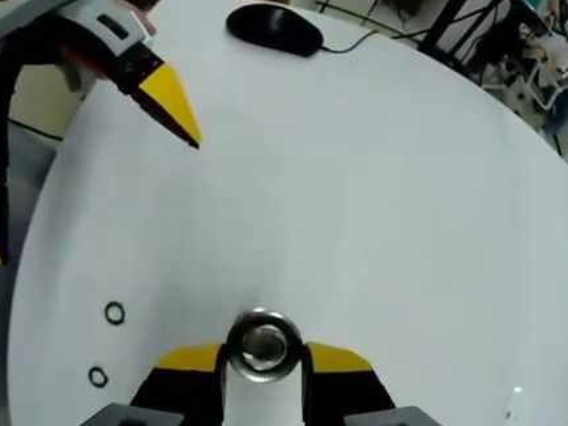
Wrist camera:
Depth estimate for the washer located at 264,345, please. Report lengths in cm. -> 12.3 cm
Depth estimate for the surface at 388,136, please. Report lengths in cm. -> 25.6 cm
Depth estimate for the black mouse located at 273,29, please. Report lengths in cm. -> 24.9 cm
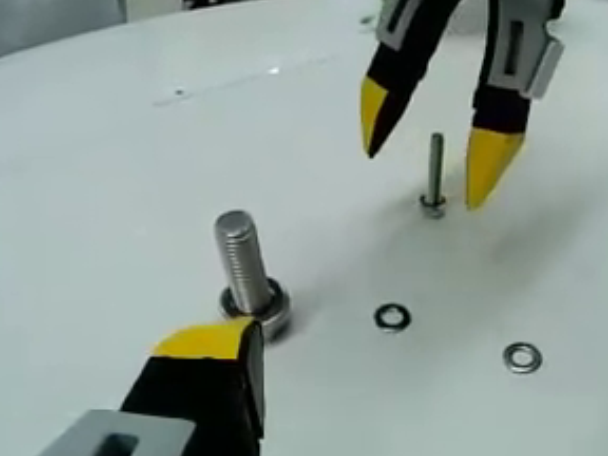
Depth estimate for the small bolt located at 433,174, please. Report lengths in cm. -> 28.5 cm
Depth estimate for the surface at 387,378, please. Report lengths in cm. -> 20.2 cm
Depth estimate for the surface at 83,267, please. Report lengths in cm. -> 27.8 cm
